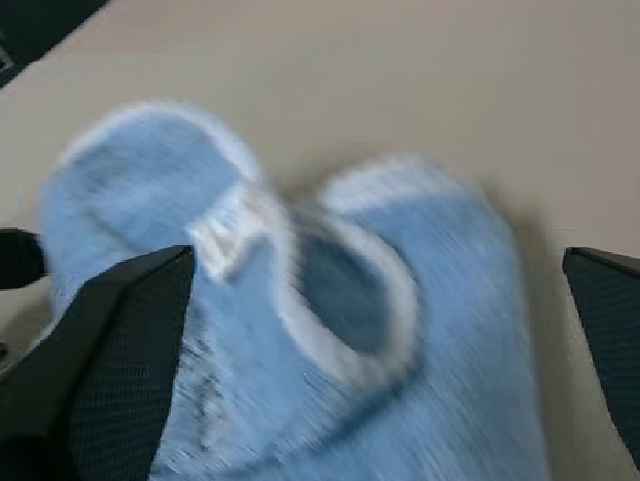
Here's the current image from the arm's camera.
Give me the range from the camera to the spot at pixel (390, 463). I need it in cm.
The camera is 13.4 centimetres from the spot at pixel (390, 463).
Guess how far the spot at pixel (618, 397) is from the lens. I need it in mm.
Its depth is about 86 millimetres.
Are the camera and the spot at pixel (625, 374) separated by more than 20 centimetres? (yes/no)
no
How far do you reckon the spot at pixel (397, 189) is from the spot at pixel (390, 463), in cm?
roughly 8.9 centimetres
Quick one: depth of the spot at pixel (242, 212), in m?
Somewhere near 0.177 metres.
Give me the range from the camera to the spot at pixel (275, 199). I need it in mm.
Maybe 176 millimetres.
